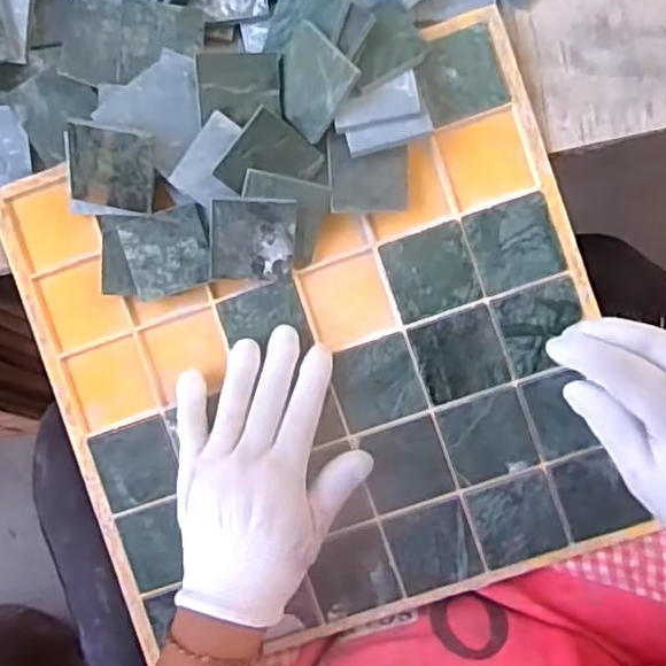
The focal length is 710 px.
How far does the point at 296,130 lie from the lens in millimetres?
414

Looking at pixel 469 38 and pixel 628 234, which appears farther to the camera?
pixel 628 234

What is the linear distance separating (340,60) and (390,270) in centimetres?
12.4

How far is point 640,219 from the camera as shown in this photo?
0.947 metres

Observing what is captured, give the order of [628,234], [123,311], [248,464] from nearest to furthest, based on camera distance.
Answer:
[248,464] < [123,311] < [628,234]

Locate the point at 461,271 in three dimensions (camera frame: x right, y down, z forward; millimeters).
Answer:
(77, -37, 428)

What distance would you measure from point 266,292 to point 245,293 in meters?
0.014

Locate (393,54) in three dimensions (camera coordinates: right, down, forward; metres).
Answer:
(0.035, -0.161, 0.410)

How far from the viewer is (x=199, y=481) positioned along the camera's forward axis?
41.9 cm

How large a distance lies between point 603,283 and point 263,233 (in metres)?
0.226

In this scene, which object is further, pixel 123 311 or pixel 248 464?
pixel 123 311

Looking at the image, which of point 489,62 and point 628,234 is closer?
point 489,62

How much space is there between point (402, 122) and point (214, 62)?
11.4cm

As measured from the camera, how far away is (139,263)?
44.0 centimetres

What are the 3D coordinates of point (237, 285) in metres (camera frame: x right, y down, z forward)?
(-0.061, -0.030, 0.451)

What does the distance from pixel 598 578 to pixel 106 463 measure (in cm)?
31.1

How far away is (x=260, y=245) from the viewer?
0.423 metres

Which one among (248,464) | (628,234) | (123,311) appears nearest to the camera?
(248,464)

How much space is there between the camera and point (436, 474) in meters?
0.434

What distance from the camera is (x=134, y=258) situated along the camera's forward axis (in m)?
0.440

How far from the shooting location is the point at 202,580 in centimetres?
40.7

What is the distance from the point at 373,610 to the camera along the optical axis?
441mm

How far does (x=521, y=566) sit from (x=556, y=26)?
330 mm
